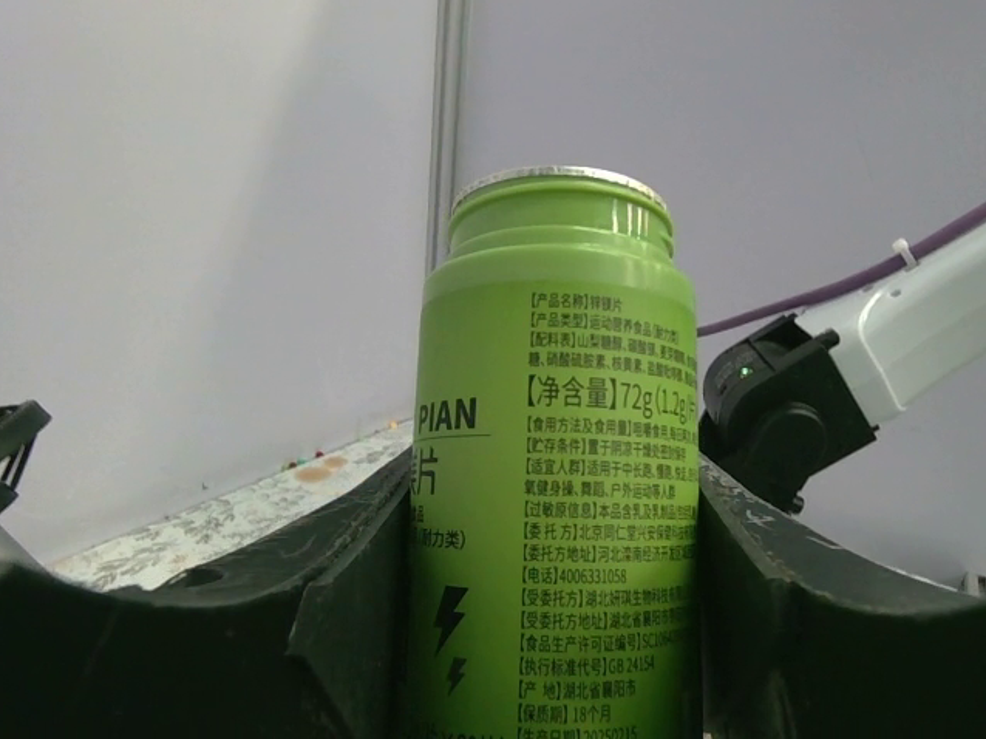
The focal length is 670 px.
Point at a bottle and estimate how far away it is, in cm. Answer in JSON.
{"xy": [561, 461], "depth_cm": 9.4}
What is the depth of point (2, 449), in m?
0.228
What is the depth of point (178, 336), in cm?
65.2
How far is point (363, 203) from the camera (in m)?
0.823
